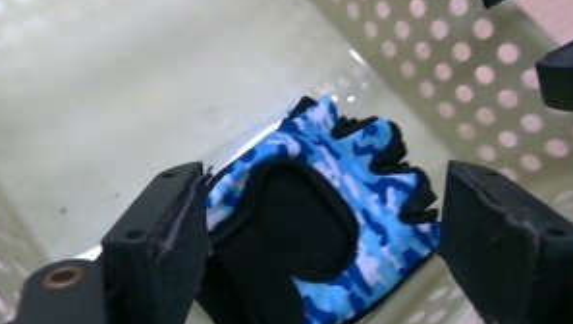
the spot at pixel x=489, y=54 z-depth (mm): 181
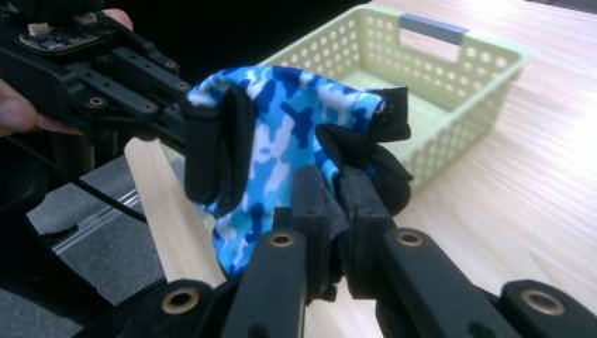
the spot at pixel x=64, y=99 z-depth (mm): 150
